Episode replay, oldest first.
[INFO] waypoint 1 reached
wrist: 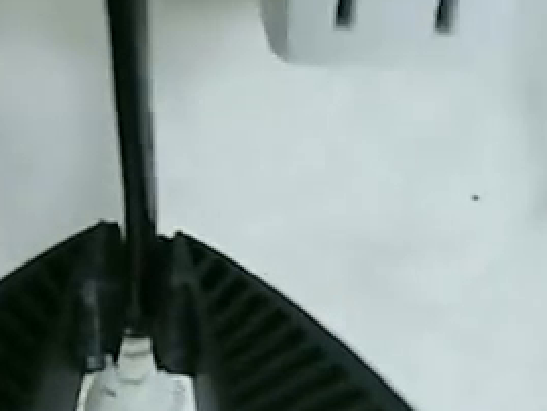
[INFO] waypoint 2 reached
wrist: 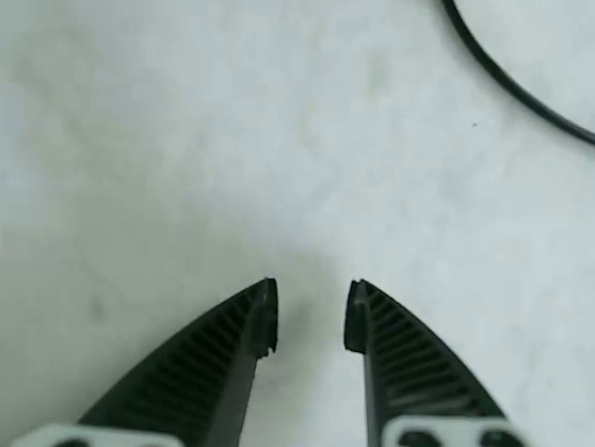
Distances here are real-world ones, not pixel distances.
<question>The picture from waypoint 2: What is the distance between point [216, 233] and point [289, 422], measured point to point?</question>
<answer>Approximately 6.4 cm.</answer>
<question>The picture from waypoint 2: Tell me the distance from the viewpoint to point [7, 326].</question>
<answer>Approximately 15.4 cm.</answer>
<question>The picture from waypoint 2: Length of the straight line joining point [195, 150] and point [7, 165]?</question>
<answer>Approximately 6.1 cm.</answer>
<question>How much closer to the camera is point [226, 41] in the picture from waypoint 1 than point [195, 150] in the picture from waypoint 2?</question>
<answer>2.3 cm.</answer>
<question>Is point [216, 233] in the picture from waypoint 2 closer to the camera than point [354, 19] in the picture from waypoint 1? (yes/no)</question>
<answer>No.</answer>
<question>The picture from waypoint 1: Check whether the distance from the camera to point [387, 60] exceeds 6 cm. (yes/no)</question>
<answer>Yes.</answer>
